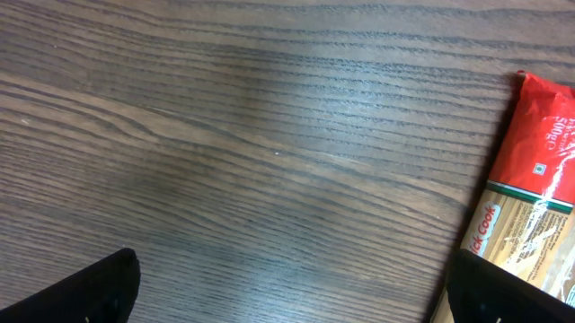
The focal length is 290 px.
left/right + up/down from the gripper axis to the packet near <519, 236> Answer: right: 12.5 centimeters, down: 3.2 centimeters
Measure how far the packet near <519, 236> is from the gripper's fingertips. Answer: approximately 14.0 centimeters
